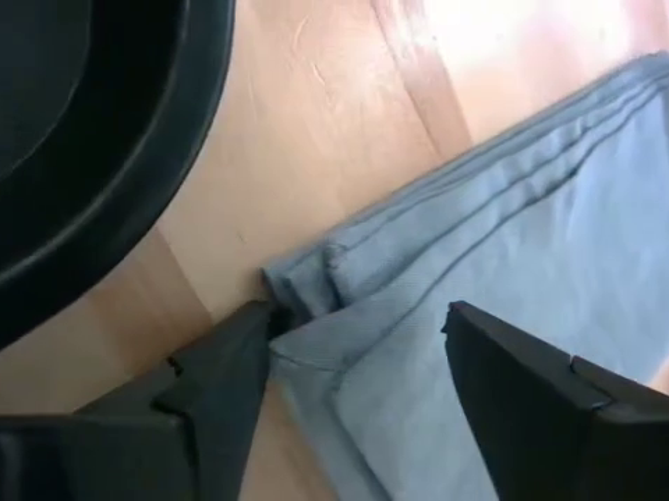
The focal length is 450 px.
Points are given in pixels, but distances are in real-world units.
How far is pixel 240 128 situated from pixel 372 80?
0.045m

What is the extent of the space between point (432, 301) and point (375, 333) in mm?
22

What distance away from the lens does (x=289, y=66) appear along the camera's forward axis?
0.363 ft

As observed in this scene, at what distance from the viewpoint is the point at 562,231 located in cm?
16.7

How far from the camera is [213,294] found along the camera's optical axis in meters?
0.100

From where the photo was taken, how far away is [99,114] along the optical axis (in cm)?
7.6

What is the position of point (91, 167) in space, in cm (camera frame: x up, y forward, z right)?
(1.3, 7.1, -3.9)

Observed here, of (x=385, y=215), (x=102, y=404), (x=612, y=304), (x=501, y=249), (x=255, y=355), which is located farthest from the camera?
(x=612, y=304)

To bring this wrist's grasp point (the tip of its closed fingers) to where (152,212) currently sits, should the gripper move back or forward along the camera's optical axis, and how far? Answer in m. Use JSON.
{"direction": "back", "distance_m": 0.038}

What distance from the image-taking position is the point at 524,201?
154 mm

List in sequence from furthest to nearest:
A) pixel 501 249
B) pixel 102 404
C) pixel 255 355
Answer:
pixel 501 249 → pixel 255 355 → pixel 102 404

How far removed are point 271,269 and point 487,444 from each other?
5.7 centimetres

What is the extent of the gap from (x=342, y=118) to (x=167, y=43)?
0.056 metres

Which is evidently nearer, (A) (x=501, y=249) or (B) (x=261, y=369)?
(B) (x=261, y=369)

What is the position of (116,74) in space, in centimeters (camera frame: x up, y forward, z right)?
(3.1, 7.7, -3.8)

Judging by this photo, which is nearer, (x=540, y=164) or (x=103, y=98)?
(x=103, y=98)

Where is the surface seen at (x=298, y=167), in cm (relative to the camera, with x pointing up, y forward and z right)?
(2.1, 11.3, -0.9)

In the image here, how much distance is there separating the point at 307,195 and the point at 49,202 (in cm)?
6.0

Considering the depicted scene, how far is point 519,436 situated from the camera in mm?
75

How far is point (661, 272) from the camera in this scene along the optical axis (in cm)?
21.5

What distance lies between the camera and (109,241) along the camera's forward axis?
0.221 ft

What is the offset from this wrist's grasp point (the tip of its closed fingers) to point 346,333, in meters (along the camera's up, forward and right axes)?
(-0.003, 0.003, -0.005)

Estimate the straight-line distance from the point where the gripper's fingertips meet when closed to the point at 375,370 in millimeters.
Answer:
17

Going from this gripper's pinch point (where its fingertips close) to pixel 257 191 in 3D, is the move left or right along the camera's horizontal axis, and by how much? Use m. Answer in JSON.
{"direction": "left", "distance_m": 0.026}

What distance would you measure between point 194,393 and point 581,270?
162 mm

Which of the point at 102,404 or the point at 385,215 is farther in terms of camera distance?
the point at 385,215

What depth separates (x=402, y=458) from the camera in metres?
0.126
